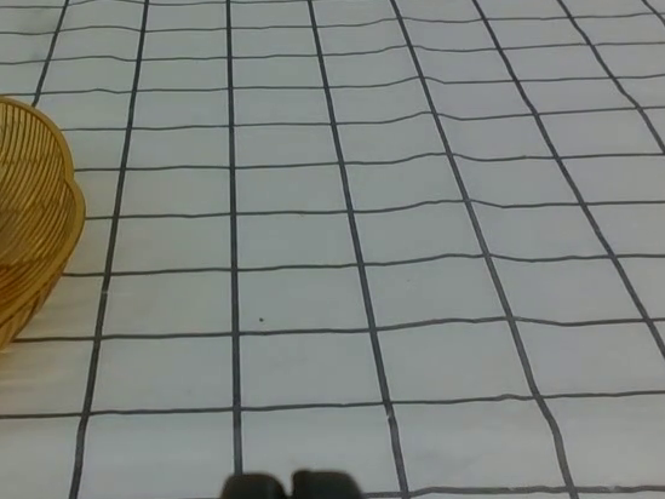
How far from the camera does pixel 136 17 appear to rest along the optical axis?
0.625m

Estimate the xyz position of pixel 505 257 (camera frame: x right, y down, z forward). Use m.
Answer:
(0.065, 0.003, 0.423)

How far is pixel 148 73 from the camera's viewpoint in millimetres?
563

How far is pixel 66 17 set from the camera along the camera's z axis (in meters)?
0.624

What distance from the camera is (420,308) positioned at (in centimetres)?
39.4

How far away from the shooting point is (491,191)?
46.5cm

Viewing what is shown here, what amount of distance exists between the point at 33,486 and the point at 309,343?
106 millimetres

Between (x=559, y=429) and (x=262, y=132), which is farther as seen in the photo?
(x=262, y=132)

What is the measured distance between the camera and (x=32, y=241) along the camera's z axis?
16.13 inches

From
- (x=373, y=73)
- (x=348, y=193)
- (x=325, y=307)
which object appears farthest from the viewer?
(x=373, y=73)

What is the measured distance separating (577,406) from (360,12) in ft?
1.132

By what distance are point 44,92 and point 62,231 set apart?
0.188 meters

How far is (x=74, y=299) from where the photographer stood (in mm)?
395

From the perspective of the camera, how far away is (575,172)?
1.575ft

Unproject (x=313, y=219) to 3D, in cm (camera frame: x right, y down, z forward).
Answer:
(-0.8, -1.2, 44.4)

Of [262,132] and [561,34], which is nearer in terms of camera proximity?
[262,132]

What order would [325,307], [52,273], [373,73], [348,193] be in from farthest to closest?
[373,73], [348,193], [325,307], [52,273]

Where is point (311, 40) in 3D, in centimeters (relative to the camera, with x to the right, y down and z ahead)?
(-1.1, -11.4, 60.0)

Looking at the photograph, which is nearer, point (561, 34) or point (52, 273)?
point (52, 273)

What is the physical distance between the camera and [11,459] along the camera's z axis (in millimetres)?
325

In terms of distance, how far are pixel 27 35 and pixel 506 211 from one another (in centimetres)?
30.1

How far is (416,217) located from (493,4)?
24.5 cm

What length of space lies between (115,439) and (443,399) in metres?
0.104
